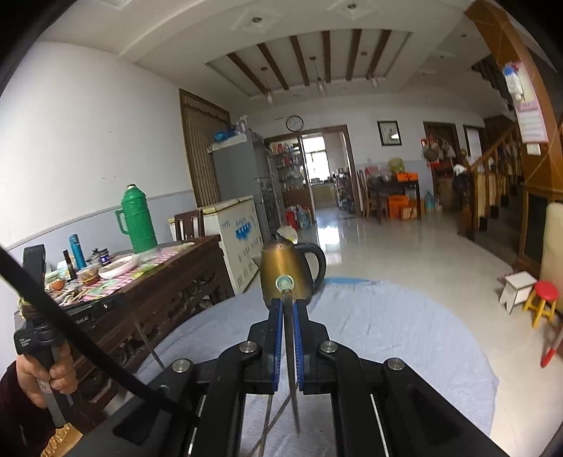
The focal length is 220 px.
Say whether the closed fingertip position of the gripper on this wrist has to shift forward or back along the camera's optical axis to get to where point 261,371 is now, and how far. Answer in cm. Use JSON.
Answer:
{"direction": "back", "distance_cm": 6.1}

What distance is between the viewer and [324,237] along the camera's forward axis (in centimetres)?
330.0

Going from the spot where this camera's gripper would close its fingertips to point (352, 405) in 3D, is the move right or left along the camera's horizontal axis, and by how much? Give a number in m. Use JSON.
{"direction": "right", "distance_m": 0.019}

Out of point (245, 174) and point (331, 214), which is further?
point (331, 214)

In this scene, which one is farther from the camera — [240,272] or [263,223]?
[263,223]

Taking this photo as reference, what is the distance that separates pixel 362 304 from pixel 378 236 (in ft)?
8.60

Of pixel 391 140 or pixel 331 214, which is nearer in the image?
pixel 391 140

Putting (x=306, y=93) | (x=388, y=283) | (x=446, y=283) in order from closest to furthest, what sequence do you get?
(x=388, y=283) → (x=446, y=283) → (x=306, y=93)

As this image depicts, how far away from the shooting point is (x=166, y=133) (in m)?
1.83

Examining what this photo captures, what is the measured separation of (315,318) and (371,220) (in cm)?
364.5

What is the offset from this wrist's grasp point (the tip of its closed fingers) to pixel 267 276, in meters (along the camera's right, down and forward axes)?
(-0.052, 0.045, 0.486)

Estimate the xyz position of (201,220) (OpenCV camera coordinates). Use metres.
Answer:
(-0.554, -0.181, 1.337)

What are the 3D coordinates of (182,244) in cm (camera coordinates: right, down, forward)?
(-46.5, -1.3, 89.8)

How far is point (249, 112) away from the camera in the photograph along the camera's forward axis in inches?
148.21

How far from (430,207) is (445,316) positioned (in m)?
4.21

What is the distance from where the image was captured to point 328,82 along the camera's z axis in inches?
113.62

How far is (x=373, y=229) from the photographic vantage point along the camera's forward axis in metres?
3.28

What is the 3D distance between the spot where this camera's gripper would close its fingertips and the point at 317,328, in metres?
0.04

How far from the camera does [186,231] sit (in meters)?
1.44

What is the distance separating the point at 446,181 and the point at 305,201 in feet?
9.98

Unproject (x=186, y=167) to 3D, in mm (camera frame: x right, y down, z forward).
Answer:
(-1160, -940, 2216)

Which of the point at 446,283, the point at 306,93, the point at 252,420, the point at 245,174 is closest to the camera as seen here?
the point at 252,420

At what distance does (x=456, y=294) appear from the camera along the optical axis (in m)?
1.27

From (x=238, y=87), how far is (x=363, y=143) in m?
2.59

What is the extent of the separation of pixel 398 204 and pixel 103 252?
413.9 centimetres

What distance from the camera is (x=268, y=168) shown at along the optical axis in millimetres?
3341

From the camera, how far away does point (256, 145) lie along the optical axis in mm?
2786
